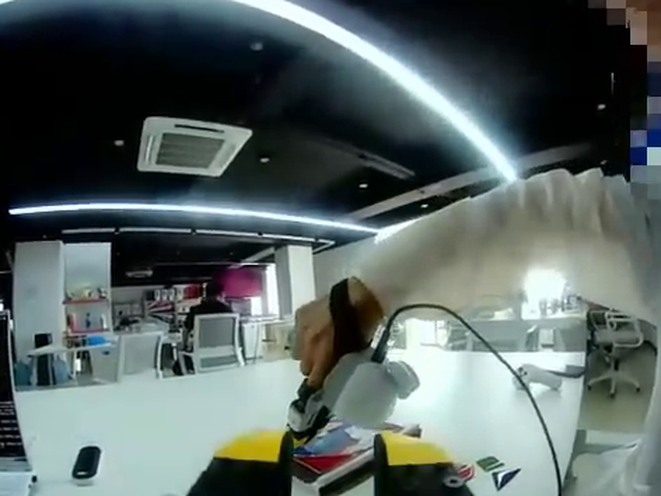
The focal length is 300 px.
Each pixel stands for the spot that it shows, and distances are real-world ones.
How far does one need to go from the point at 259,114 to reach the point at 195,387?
237.7cm

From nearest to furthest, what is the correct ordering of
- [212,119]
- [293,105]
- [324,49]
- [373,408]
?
[373,408] → [324,49] → [212,119] → [293,105]

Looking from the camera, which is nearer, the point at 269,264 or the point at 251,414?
the point at 251,414

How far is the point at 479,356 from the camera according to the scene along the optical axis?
922 millimetres

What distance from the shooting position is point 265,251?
5485 mm

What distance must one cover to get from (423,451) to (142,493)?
0.379 metres

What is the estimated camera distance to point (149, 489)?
0.744 ft

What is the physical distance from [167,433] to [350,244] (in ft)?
17.010

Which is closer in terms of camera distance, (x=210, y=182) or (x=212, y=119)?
(x=212, y=119)

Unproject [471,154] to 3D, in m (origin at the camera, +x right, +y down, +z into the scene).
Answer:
(1.760, -1.233, 3.322)

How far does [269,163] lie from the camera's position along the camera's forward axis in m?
3.264

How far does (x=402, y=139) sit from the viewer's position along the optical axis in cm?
308.7

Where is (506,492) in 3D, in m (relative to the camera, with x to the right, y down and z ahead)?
(0.204, 0.260, 0.199)

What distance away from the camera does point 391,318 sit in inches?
12.39

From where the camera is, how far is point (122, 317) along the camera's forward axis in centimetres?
423.8

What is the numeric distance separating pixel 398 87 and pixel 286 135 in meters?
1.187

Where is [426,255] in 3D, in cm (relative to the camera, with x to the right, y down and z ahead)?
(9.8, 0.6, 29.2)

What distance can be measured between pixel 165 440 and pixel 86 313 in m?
3.574

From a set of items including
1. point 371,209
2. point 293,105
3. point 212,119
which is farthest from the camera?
point 371,209

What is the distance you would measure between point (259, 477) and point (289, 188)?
13.158 ft

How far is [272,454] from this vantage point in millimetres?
78

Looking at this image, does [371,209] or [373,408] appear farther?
[371,209]

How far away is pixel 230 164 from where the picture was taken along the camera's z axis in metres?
3.099
